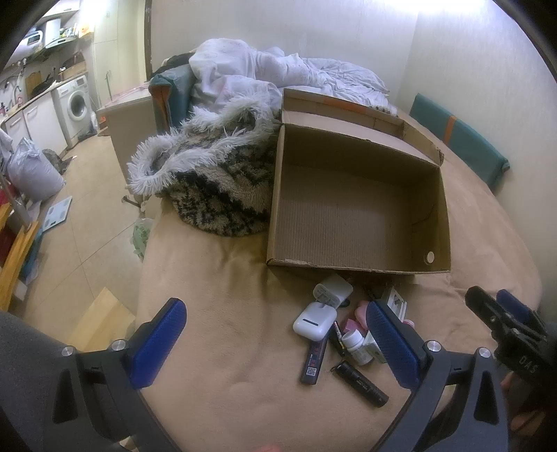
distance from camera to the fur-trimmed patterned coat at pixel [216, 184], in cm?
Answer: 30.3 cm
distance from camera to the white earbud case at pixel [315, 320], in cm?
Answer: 24.4 cm
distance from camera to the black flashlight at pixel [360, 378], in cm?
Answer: 20.8 cm
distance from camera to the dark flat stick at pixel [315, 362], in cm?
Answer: 21.9 cm
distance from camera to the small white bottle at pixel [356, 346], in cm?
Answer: 22.7 cm
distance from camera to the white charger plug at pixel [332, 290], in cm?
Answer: 27.0 cm
